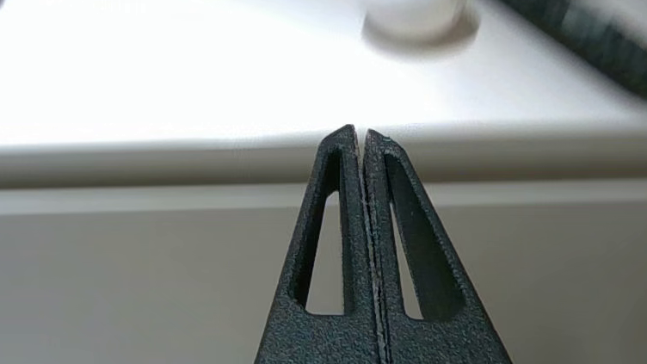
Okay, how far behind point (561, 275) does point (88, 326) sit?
Roughly 2.3 in
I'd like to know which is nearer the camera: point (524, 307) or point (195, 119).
Point (195, 119)
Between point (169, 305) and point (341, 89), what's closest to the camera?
Point (341, 89)
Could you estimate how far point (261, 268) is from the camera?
Roughly 14.8 in
